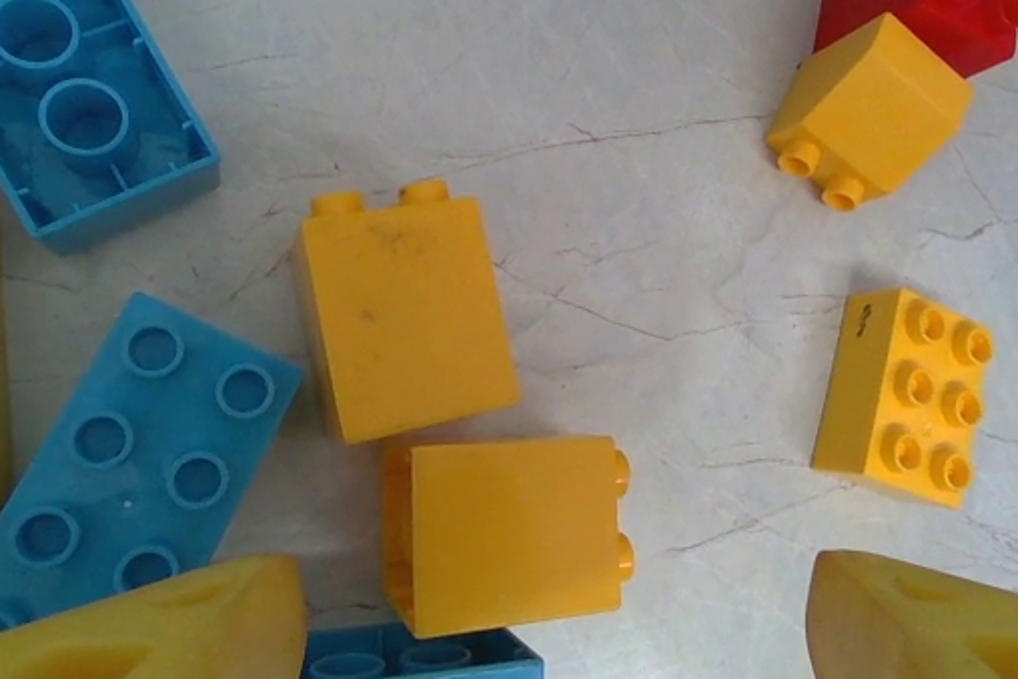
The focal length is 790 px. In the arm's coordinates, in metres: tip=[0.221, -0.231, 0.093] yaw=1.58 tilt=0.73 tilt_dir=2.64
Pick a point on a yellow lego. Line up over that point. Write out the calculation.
Yellow lego: pixel (904, 395)
Going straight down, the gripper lands at: (445, 547)
Gap right in the picture ≈ 0.113 m
Gap up in the picture ≈ 0.028 m
Picture right, in the arm's axes = (cos(yaw), sin(yaw)) = (cos(1.58), sin(1.58)) = (-0.009, 1.000)
Picture up, in the arm's axes = (-sin(yaw), cos(yaw)) = (-1.000, -0.009)
Move = gap right × picture right + gap up × picture up = 0.113 × (-0.009, 1.000) + 0.028 × (-1.000, -0.009) = (-0.029, 0.113) m
New position = tip + move = (0.221, -0.231) + (-0.029, 0.113) = (0.192, -0.118) m
Length of the move = √((-0.029)² + 0.113²) = 0.117 m
Lined up before the move (within 0.02 m)? 0.117 ≥ 0.02, so no
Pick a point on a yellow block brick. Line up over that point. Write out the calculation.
Yellow block brick: pixel (499, 531)
Going straight down, the gripper lands at: (445, 547)
Gap right in the picture ≈ 0.010 m
Gap up in the picture ≈ 0.003 m
Picture right, in the arm's axes = (cos(yaw), sin(yaw)) = (cos(1.58), sin(1.58)) = (-0.009, 1.000)
Picture up, in the arm's axes = (-sin(yaw), cos(yaw)) = (-1.000, -0.009)
Move = gap right × picture right + gap up × picture up = 0.010 × (-0.009, 1.000) + 0.003 × (-1.000, -0.009) = (-0.003, 0.010) m
New position = tip + move = (0.221, -0.231) + (-0.003, 0.010) = (0.218, -0.221) m
Length of the move = √((-0.003)² + 0.010²) = 0.010 m
Lined up before the move (within 0.02 m)? 0.010 < 0.02, so yes
